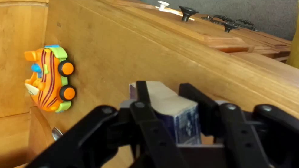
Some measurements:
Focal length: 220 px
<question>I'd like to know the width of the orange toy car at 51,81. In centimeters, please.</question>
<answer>About 8.2 cm</answer>
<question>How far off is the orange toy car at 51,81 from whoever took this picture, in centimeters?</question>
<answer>About 37.6 cm</answer>
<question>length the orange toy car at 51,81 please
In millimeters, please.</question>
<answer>About 116 mm</answer>
